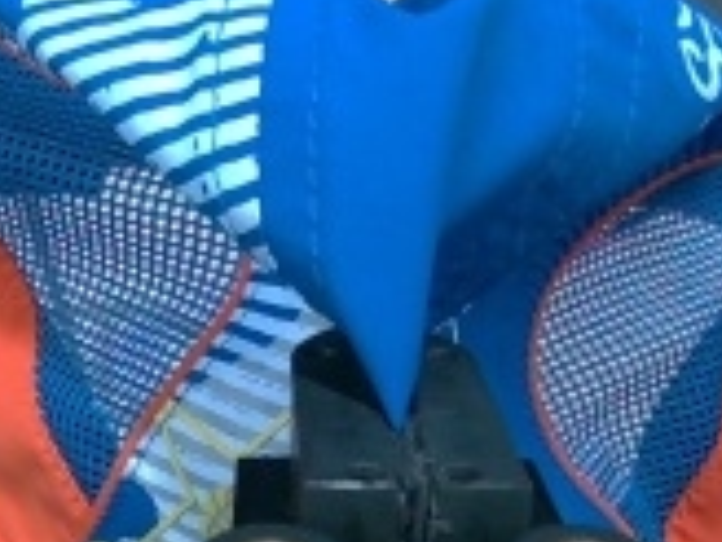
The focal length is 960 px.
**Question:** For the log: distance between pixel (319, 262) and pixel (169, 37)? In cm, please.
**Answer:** around 2.9 centimeters

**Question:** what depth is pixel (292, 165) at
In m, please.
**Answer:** around 0.097 meters

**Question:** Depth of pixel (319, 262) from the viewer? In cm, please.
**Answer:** around 9.5 centimeters

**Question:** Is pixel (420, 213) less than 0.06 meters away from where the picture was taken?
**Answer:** no

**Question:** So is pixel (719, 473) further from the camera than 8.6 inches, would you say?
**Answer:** no

